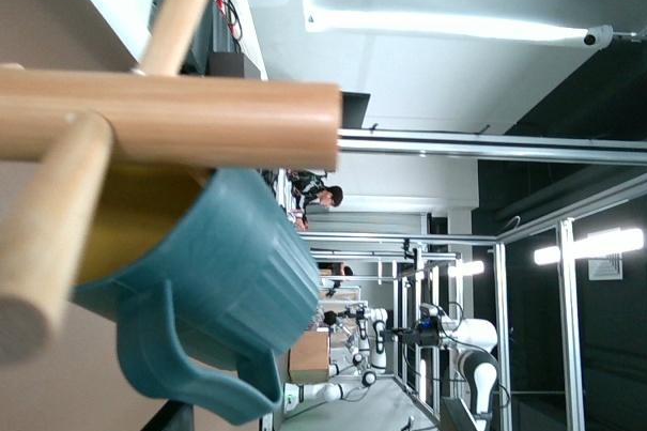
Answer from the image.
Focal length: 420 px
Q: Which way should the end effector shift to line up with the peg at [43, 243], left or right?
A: left
